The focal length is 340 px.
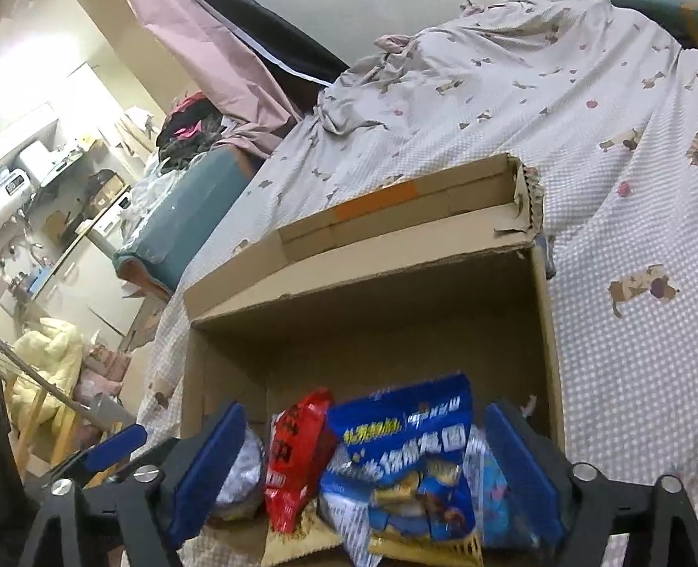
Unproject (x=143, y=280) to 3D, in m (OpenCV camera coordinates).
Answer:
(-0.353, -0.012, 0.508)

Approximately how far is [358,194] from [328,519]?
49.8cm

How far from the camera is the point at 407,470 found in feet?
0.459

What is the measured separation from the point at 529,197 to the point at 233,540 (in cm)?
31.1

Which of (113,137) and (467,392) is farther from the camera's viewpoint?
(113,137)

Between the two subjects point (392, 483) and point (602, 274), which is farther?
point (602, 274)

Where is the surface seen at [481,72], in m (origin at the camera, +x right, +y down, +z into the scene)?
(0.328, -0.550, 0.699)

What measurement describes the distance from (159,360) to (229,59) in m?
0.986

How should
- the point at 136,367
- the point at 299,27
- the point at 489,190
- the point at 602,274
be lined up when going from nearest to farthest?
the point at 602,274
the point at 489,190
the point at 299,27
the point at 136,367

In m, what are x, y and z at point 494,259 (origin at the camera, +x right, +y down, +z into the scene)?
(0.075, -0.013, 0.164)

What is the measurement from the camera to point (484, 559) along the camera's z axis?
14.4cm

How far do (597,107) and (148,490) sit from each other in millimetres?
657

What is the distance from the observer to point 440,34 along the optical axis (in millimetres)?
855

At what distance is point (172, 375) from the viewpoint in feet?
1.509

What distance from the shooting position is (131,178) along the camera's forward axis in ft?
8.104

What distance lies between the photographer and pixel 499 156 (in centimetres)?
29.3

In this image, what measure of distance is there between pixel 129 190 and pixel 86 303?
43.82 inches

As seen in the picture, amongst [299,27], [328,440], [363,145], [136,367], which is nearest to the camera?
[328,440]

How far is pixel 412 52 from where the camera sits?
90.3 cm

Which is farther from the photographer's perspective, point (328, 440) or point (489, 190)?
point (489, 190)

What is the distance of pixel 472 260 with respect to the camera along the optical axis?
169 mm

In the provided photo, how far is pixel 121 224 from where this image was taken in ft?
2.729

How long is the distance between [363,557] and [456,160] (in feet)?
1.718
